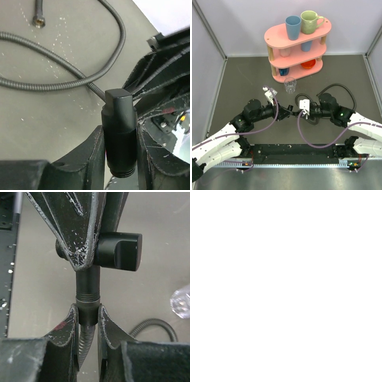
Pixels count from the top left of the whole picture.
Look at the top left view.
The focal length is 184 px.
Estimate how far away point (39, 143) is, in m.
0.302
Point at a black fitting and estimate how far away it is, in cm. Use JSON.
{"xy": [119, 110], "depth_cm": 12.1}
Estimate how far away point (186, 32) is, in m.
0.175
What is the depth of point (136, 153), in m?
0.133
